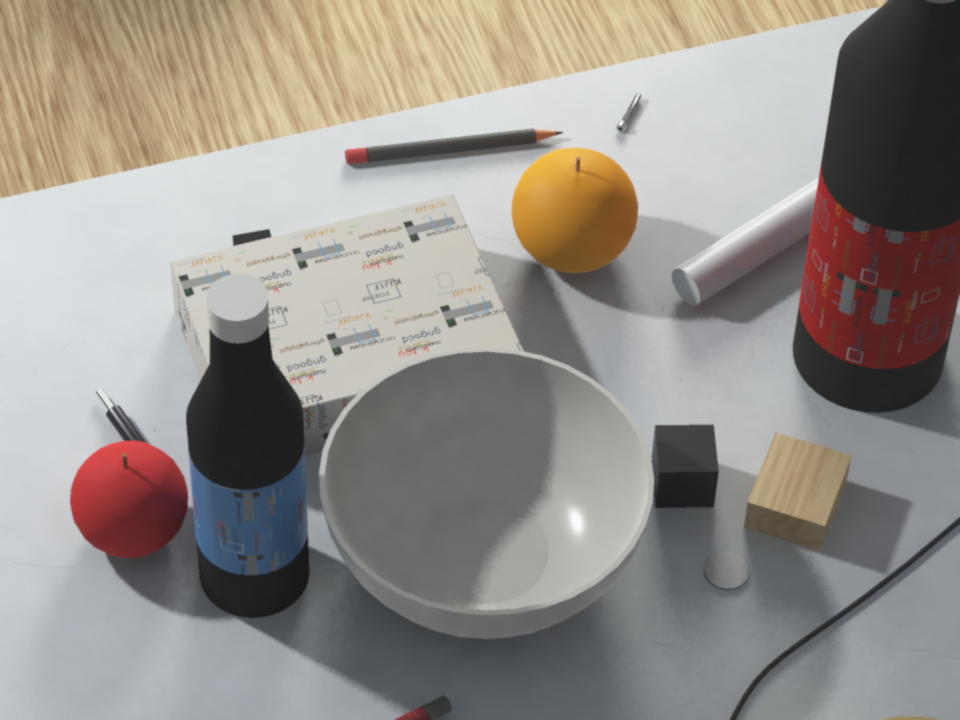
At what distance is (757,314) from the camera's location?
1788mm

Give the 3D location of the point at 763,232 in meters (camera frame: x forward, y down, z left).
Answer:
(1.796, -0.075, -0.167)

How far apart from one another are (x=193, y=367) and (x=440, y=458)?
0.162m

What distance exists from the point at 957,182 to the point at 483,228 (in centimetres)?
33.5

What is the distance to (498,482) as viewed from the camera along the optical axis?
5.571 feet

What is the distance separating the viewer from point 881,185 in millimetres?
1601

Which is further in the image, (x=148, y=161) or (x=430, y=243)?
(x=148, y=161)

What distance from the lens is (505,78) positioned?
109.35 inches

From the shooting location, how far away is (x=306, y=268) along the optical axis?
68.71 inches

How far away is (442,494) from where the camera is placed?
5.554ft

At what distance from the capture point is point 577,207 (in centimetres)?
175.4

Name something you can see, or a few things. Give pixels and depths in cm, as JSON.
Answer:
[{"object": "bottle", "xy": [247, 461], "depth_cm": 153.8}, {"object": "plug", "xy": [120, 419], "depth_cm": 171.7}]

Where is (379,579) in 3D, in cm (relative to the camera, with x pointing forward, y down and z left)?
(157.6, 11.3, 5.2)

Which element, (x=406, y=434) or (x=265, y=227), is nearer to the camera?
(x=406, y=434)

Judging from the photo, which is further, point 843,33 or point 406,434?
point 843,33

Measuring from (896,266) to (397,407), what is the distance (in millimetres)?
282

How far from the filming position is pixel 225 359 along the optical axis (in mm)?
1501

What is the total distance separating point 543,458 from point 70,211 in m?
0.342
